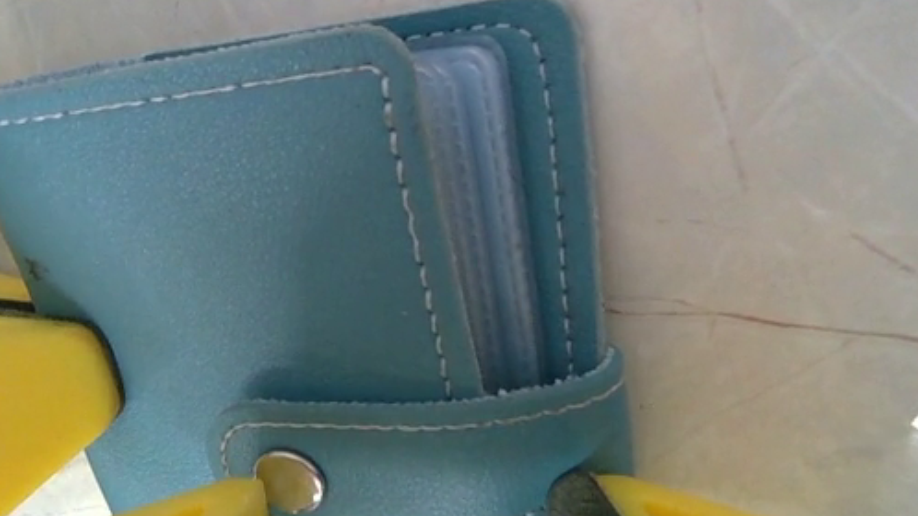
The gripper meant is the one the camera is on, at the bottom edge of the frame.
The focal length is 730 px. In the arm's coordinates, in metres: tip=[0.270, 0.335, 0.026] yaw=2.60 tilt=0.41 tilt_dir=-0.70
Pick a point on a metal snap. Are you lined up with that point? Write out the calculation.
Metal snap: at (292, 483)
Spot straight below the gripper: (421, 513)
Error right in the picture ≈ -0.015 m
Error up in the picture ≈ 0.005 m
Picture right, in the arm's axes = (cos(yaw), sin(yaw)) = (cos(2.60), sin(2.60)) = (-0.857, 0.516)
Picture up, in the arm's axes = (-sin(yaw), cos(yaw)) = (-0.516, -0.857)
Move = error right · picture right + error up · picture up = -0.015 · (-0.857, 0.516) + 0.005 · (-0.516, -0.857) = (0.010, -0.012) m
Goal = tip + move = (0.270, 0.335) + (0.010, -0.012) = (0.280, 0.323) m
Distance to move = √(0.010² + (-0.012)²) = 0.016 m
Lined up (within 0.02 m)? 0.016 < 0.02, so yes
